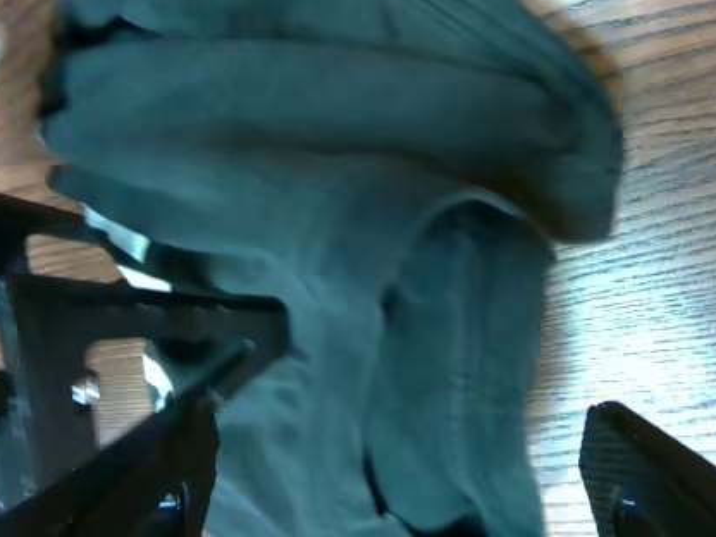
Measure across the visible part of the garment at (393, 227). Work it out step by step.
Actual span ≈ 17.8 cm
Edge pixels: (126, 227), (608, 227)
Span in pixels = 608 - 126 = 482 px
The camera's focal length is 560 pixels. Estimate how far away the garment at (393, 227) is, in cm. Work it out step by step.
Depth = focal length · actual span / span in pixels = 560 · 17.8 / 482 = 20.7 cm
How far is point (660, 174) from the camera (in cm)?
17.0
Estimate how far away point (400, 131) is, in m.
0.185
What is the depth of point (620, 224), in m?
0.180
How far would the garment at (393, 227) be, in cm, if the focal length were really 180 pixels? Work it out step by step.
Depth = focal length · actual span / span in pixels = 180 · 17.8 / 482 = 6.6 cm
